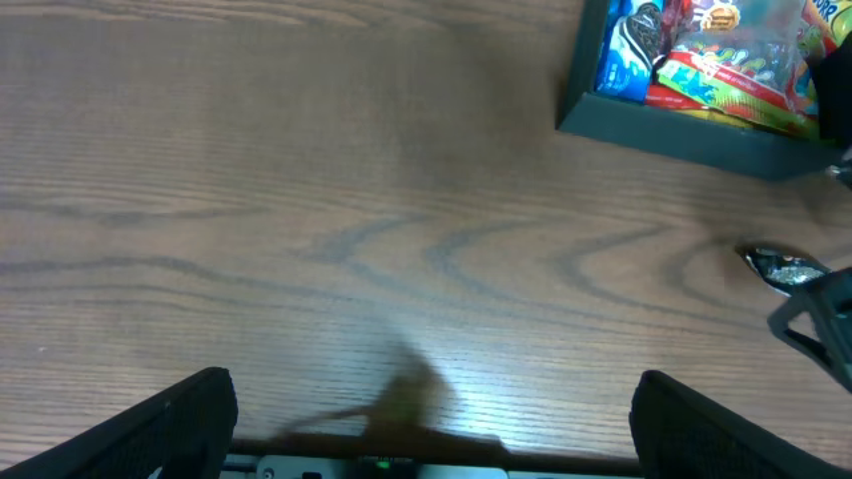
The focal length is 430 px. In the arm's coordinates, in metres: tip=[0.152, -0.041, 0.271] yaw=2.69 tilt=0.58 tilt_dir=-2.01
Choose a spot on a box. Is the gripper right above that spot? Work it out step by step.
Box: pixel (755, 153)
Going straight down, the gripper lands at: (429, 317)
Gap right in the picture ≈ 0.260 m
Gap up in the picture ≈ 0.136 m
Picture right, in the arm's axes = (cos(yaw), sin(yaw)) = (cos(2.69), sin(2.69)) = (-0.900, 0.436)
Picture up, in the arm's axes = (-sin(yaw), cos(yaw)) = (-0.436, -0.900)
Move = gap right × picture right + gap up × picture up = 0.260 × (-0.900, 0.436) + 0.136 × (-0.436, -0.900) = (-0.293, -0.009) m
Target = tip + move = (0.152, -0.041) + (-0.293, -0.009) = (-0.141, -0.050) m
Distance to move = √((-0.293)² + (-0.009)²) = 0.293 m
Lined up (within 0.02 m)? 0.293 ≥ 0.02, so no
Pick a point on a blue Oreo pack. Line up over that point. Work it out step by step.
Blue Oreo pack: pixel (634, 39)
Going straight down, the gripper lands at: (429, 317)
Gap right in the picture ≈ 0.146 m
Gap up in the picture ≈ 0.206 m
Picture right, in the arm's axes = (cos(yaw), sin(yaw)) = (cos(2.69), sin(2.69)) = (-0.900, 0.436)
Picture up, in the arm's axes = (-sin(yaw), cos(yaw)) = (-0.436, -0.900)
Move = gap right × picture right + gap up × picture up = 0.146 × (-0.900, 0.436) + 0.206 × (-0.436, -0.900) = (-0.221, -0.122) m
Target = tip + move = (0.152, -0.041) + (-0.221, -0.122) = (-0.069, -0.163) m
Distance to move = √((-0.221)² + (-0.122)²) = 0.252 m
Lined up already (within 0.02 m)? 0.252 ≥ 0.02, so no
